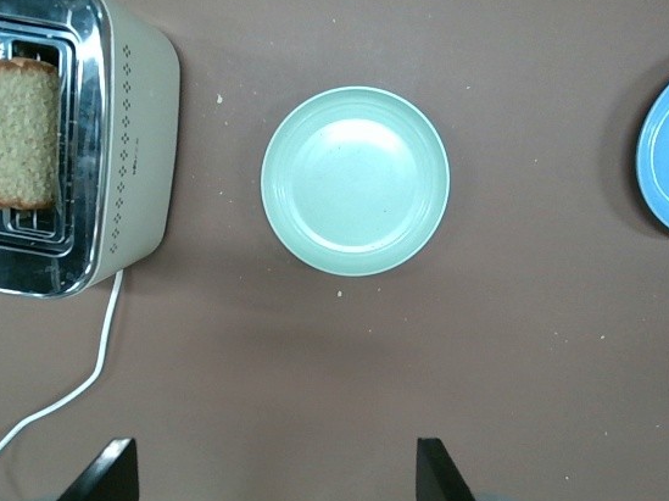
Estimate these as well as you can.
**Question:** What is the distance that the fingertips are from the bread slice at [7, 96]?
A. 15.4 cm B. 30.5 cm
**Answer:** B

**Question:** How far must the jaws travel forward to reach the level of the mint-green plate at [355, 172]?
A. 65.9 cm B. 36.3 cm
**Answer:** B

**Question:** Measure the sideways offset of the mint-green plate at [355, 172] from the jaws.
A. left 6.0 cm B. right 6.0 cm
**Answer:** B

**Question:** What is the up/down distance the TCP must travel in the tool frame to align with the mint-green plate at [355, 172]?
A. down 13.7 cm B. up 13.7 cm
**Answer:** B

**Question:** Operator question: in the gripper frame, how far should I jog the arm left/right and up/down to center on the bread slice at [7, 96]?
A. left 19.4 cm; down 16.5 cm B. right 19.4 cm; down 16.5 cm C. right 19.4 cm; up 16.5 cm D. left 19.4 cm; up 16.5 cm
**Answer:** D

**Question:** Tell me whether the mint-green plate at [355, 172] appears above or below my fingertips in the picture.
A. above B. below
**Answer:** A

